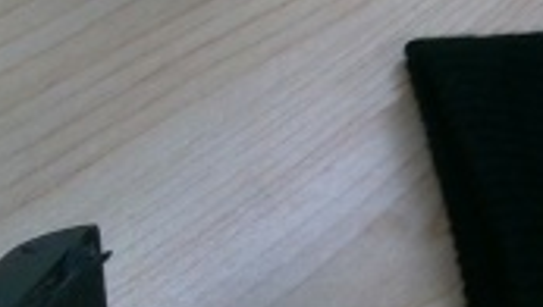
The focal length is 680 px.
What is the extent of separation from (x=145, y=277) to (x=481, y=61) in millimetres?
95

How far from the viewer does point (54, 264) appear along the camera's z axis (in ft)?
0.277

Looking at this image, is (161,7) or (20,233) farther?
(161,7)

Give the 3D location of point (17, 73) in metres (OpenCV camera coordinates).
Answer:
(-0.058, -0.018, 0.161)

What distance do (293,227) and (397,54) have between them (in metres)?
0.052

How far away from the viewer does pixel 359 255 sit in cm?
14.9

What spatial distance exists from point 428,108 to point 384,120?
11mm

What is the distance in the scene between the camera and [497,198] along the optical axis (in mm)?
152

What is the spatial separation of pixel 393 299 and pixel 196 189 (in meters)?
0.050

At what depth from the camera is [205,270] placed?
146mm

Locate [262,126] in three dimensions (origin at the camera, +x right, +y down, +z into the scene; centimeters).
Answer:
(-0.2, -0.6, 16.0)

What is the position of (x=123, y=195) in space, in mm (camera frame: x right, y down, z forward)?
(-32, 10, 151)

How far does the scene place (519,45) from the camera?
0.170 meters

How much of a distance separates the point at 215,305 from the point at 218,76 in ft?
0.179

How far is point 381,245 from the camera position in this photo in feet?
0.493

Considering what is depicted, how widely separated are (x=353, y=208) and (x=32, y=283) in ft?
0.288

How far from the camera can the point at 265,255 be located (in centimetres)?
14.8

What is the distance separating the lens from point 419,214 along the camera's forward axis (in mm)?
154

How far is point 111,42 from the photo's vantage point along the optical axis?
166mm
